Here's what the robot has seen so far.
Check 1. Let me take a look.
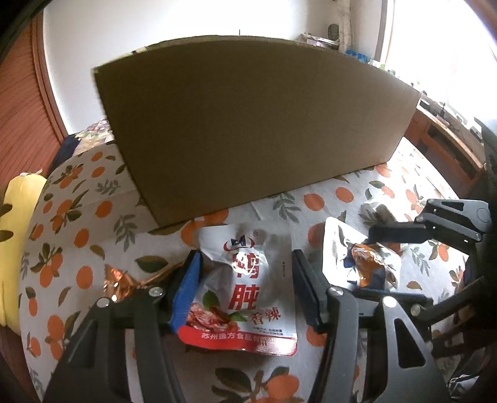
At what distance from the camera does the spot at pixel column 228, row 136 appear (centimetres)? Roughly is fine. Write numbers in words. ten centimetres
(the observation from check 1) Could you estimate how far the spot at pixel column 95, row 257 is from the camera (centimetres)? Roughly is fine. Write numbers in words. twelve centimetres
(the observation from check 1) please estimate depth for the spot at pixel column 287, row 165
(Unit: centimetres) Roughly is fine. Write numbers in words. fourteen centimetres
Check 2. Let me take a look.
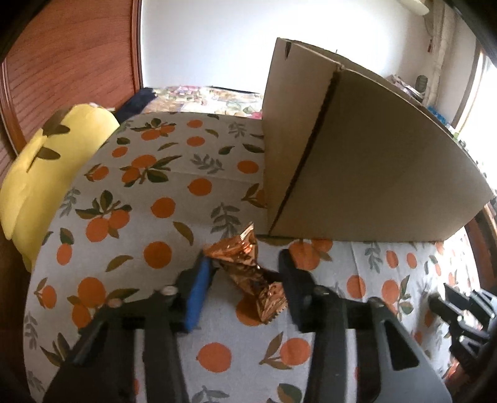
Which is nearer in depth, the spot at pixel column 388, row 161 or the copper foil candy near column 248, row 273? the spot at pixel column 388, row 161
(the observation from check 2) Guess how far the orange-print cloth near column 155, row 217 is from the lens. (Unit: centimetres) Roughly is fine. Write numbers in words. fourteen centimetres
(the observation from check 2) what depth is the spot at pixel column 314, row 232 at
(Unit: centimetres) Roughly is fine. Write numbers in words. thirteen centimetres
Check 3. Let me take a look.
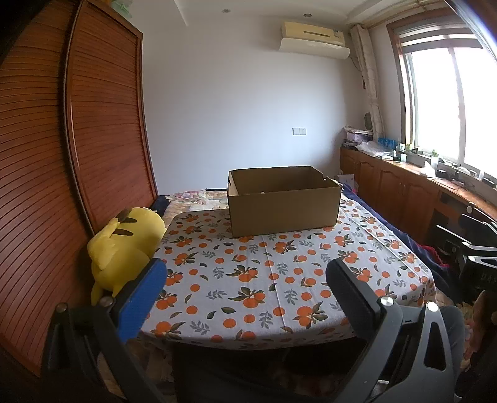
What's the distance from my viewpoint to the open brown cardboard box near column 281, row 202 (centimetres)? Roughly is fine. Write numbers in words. forty-six centimetres
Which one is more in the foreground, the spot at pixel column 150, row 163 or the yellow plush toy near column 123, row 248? the yellow plush toy near column 123, row 248
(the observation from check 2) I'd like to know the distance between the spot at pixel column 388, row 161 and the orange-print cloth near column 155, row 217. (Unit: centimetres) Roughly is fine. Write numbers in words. sixteen centimetres
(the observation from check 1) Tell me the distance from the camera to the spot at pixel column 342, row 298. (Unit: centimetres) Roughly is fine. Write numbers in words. seven centimetres
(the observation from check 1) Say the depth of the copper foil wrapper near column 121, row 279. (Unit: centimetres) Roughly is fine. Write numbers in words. nine centimetres
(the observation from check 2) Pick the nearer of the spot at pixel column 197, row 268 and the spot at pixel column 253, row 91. the spot at pixel column 197, row 268
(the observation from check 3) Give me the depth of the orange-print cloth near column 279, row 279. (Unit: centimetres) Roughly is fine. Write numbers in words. thirty-six centimetres
